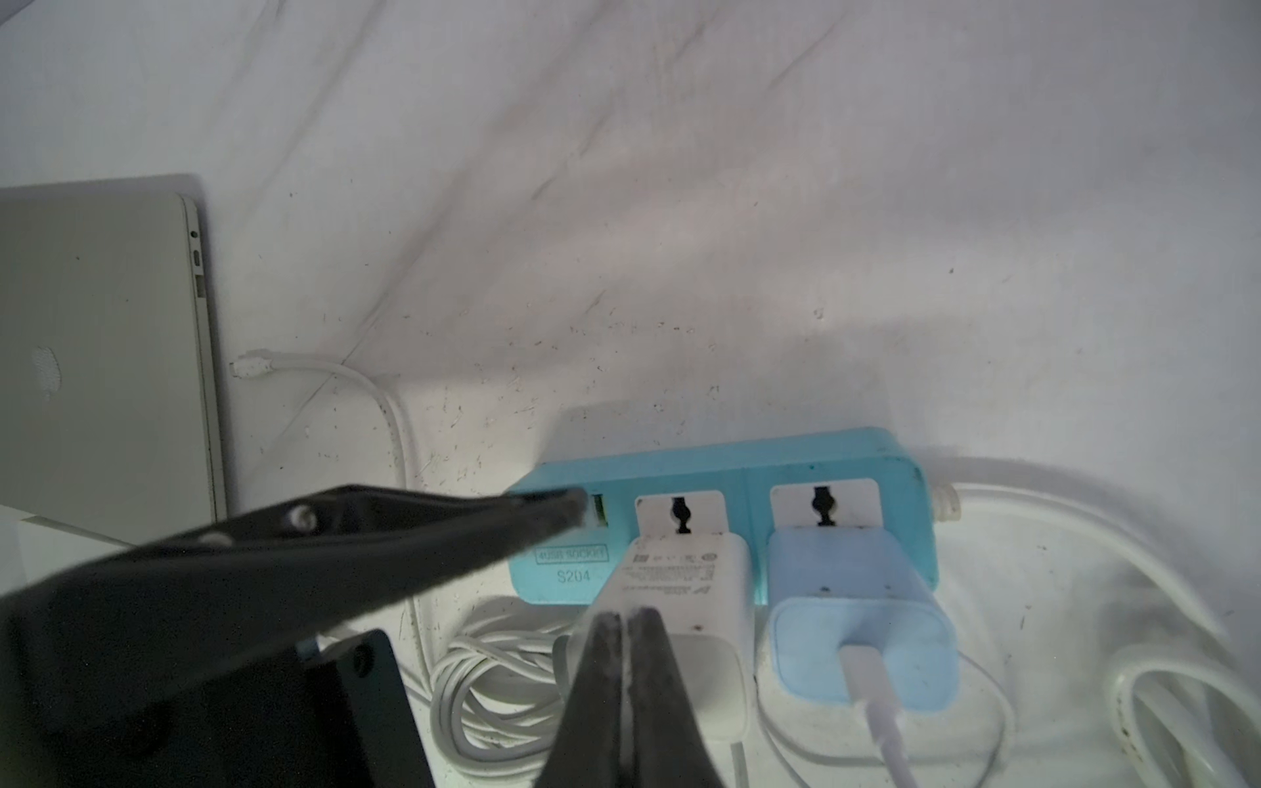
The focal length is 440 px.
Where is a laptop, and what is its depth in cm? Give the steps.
Location: (111, 452)
Endpoints: (109, 194), (113, 539)
Span in pixels = √((113 - 109)² + (539 - 194)²) = 345 px
Real span ≈ 21.5 cm
Depth = focal length · real span / span in pixels = 440 · 21.5 / 345 = 27.4 cm
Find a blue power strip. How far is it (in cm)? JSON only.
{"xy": [562, 572], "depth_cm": 17.4}
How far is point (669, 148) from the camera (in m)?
0.18
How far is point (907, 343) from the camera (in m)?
0.16
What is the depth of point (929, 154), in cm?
15.4
